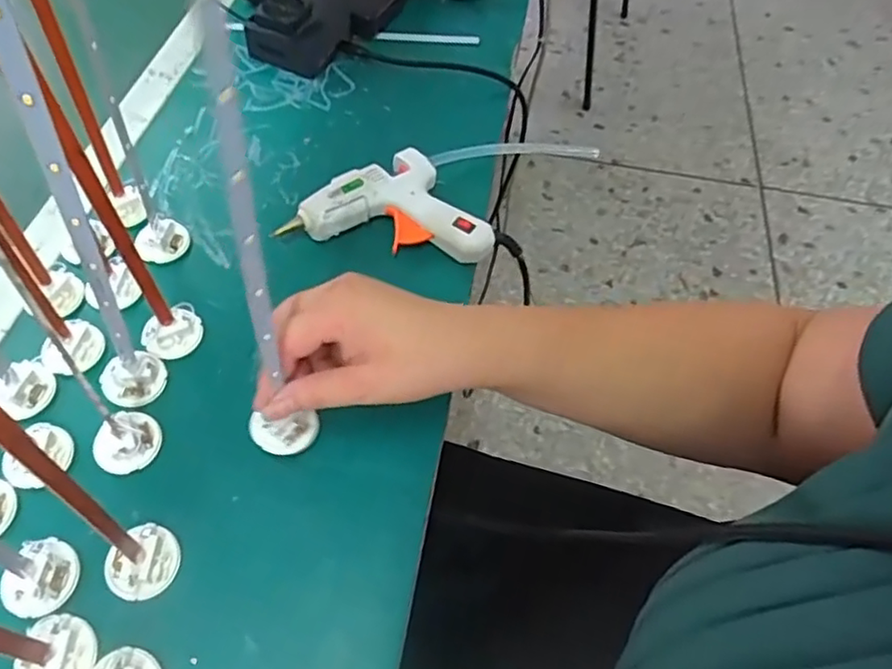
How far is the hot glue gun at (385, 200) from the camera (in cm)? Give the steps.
Edges: (296, 211), (495, 241)
True size ≈ 15.2 cm
Size in the image = √((495 - 296)² + (241 - 211)²) = 201 px
Focal length ≈ 630 px
Depth = focal length × true size / size in the image = 630 × 15.2 / 201 = 47.6 cm
